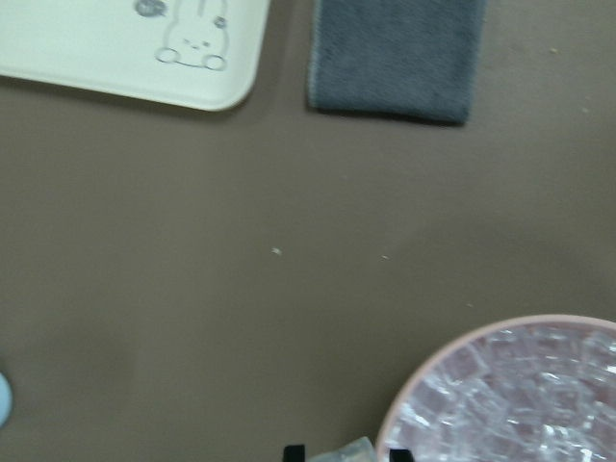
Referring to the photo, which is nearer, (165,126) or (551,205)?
(551,205)

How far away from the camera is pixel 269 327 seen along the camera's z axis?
349 millimetres

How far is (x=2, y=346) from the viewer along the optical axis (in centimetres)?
38.0

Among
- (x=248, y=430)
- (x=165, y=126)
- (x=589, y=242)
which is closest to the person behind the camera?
(x=589, y=242)

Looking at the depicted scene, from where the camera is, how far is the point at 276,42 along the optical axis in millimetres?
361

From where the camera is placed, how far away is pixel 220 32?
36.5 cm

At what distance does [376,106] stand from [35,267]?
315 mm

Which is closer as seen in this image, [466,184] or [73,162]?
[466,184]

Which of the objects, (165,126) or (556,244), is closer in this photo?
(556,244)

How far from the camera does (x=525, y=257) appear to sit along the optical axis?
0.326 meters

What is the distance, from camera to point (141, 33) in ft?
1.233

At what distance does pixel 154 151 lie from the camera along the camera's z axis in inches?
14.59

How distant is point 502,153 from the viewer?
13.06 inches

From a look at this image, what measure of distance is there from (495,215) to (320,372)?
177 millimetres

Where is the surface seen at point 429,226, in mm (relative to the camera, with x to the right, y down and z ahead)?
(91, -2, 336)

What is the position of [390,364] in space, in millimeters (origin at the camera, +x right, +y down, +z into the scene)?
(61, 101, 334)

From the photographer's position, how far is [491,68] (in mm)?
336

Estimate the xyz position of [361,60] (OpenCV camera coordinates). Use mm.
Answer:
(40, -129, 339)

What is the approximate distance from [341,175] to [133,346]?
0.716 feet

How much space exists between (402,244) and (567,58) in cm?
18.4

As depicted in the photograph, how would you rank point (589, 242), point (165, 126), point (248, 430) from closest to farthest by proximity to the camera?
1. point (589, 242)
2. point (248, 430)
3. point (165, 126)

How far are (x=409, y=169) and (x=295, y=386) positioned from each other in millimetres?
188

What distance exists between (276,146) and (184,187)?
8.3 centimetres
